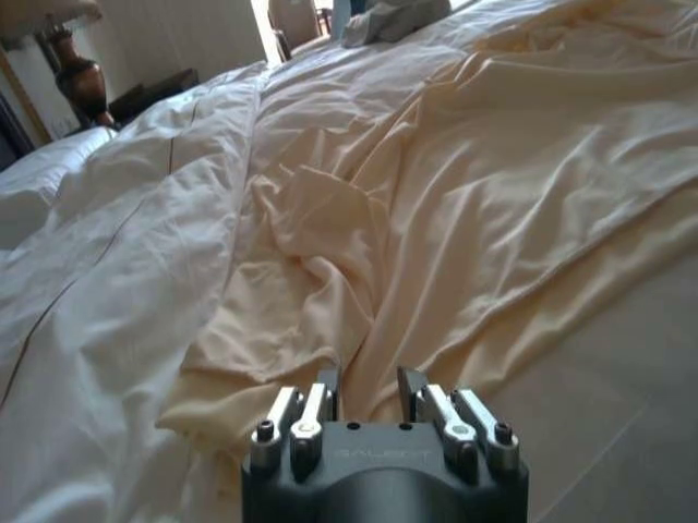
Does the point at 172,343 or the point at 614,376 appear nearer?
the point at 614,376

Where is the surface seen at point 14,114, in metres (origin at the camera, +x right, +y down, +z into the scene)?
(-1.485, -0.490, 1.544)

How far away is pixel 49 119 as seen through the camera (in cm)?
182.3

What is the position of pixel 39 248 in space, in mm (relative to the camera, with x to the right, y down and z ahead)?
(-576, -21, 644)

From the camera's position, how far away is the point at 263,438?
12.6 cm

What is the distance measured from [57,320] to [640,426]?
0.49 meters

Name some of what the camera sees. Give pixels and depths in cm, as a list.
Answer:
- cream fabric (491,196): 40.1 cm

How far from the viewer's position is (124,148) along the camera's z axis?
86.1 centimetres

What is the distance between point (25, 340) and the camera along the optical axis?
0.35m

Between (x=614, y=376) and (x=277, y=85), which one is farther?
(x=277, y=85)

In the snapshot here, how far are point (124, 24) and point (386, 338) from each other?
11.927 ft

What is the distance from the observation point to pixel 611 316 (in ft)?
0.82

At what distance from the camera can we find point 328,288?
340 millimetres

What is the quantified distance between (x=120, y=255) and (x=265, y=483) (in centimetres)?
42.2

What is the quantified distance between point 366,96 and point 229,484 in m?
0.76

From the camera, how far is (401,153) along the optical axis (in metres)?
0.56

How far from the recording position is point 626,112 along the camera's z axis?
16.95 inches

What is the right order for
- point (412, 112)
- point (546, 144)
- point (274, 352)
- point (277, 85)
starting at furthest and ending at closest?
point (277, 85) → point (412, 112) → point (546, 144) → point (274, 352)
